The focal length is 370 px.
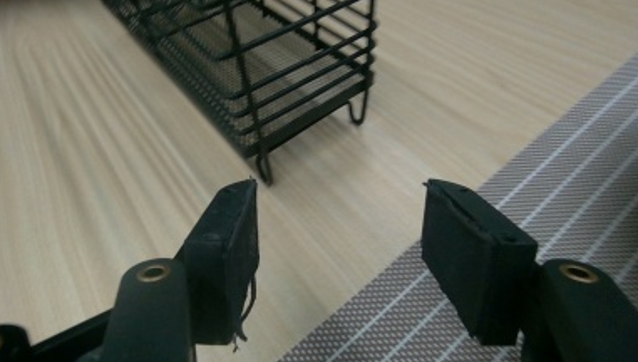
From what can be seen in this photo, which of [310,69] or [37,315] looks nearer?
[37,315]

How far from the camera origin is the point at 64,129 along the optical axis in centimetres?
21.5

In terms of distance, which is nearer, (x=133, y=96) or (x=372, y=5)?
(x=372, y=5)

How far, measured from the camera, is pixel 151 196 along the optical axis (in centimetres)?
18.2

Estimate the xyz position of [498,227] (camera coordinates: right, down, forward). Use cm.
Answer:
(3.6, 0.9, 7.4)

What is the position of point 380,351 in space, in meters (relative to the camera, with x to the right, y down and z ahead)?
(0.023, 0.063, 0.135)

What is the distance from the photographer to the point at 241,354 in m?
0.136

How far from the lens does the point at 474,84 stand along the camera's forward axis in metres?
0.224

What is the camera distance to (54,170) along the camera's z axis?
0.195 metres

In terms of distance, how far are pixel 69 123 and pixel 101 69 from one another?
0.054 m

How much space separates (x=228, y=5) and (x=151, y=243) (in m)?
0.112

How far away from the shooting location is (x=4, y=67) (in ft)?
0.843

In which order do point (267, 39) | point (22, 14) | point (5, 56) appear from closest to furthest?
1. point (267, 39)
2. point (5, 56)
3. point (22, 14)

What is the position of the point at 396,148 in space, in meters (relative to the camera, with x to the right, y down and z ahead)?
(0.041, -0.017, 0.195)

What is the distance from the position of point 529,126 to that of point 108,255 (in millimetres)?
225

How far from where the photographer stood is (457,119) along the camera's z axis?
0.207 meters

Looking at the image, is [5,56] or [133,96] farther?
[5,56]

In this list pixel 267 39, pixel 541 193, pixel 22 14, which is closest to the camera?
pixel 267 39

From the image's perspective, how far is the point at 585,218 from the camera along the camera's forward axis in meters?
0.166

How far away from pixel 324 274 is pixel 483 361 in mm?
67

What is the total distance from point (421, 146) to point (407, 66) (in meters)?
0.071

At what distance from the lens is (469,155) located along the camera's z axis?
0.191 meters

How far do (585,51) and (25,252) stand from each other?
0.341 metres
